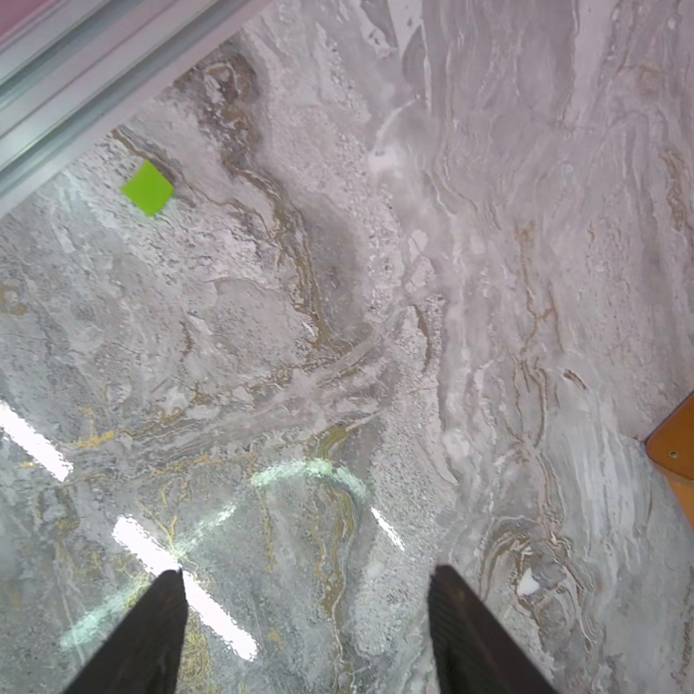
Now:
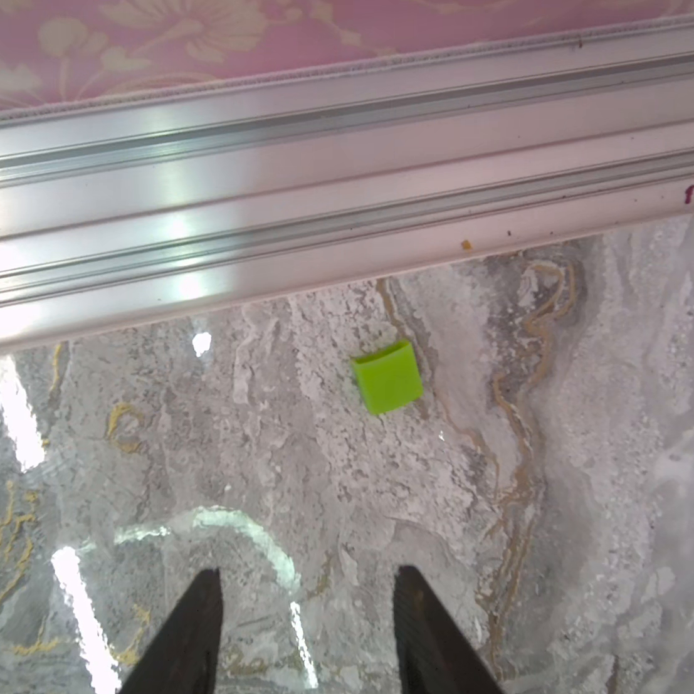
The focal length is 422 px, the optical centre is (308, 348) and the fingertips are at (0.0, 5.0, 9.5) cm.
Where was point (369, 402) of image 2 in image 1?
[144, 210]
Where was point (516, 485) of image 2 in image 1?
[279, 222]
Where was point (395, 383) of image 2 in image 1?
[151, 193]
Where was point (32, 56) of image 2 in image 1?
out of view
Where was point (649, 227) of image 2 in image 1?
[273, 6]
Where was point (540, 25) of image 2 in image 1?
out of view
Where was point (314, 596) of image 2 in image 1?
[187, 355]
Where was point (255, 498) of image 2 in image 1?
[115, 307]
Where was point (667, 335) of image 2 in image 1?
[327, 73]
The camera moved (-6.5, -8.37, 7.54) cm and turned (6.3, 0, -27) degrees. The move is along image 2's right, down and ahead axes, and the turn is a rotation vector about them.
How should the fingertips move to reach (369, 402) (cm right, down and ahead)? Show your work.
Same point in image 1: (144, 210)
Lens distortion: small, but non-square pixels can throw off triangulation
Estimated depth ≈ 13.0 cm
Right of the camera = (x − centre x) × depth / focal length = (369 − 308) × 13.0 / 422 = 1.9 cm
Down from the camera = (y − centre y) × depth / focal length = (402 − 348) × 13.0 / 422 = 1.7 cm
From the fingertips = (right, down, depth) − fingertips = (1.9, 1.7, 13.0) − (0.0, 5.0, 9.5) = (1.9, -3.3, 3.5) cm
Between the fingers? no
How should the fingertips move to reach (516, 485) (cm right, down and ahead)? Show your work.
Same point in image 1: (279, 222)
Lens distortion: small, but non-square pixels can throw off triangulation
Estimated depth ≈ 15.0 cm
Right of the camera ≈ 7.4 cm
Down from the camera ≈ 4.6 cm
From the fingertips = (right, down, depth) − fingertips = (7.4, 4.6, 15.0) − (0.0, 5.0, 9.5) = (7.4, -0.4, 5.5) cm
Between the fingers? no
